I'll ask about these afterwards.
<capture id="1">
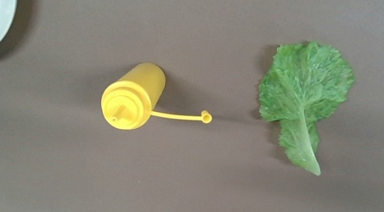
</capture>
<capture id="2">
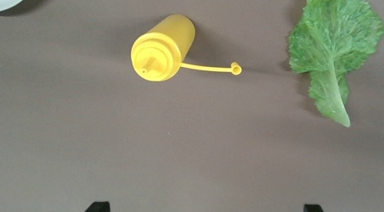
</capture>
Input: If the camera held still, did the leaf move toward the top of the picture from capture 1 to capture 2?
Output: yes
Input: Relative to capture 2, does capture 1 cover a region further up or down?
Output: up
